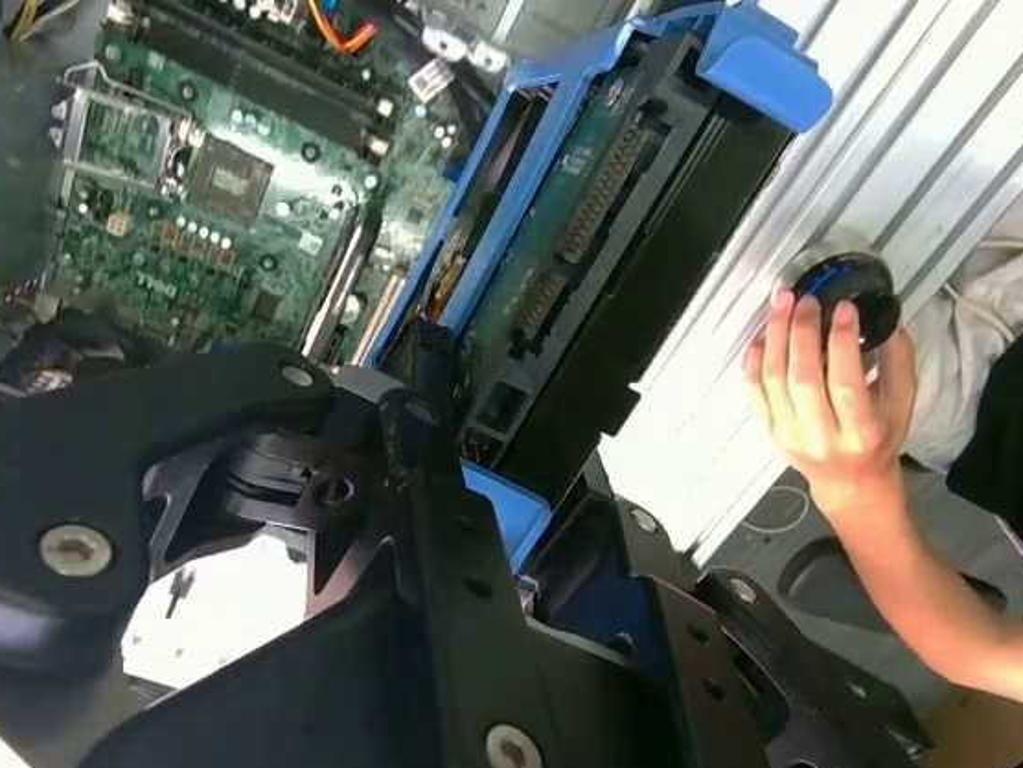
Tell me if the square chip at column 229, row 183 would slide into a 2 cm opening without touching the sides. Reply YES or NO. NO
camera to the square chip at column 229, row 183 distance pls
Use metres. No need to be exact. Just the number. 0.44
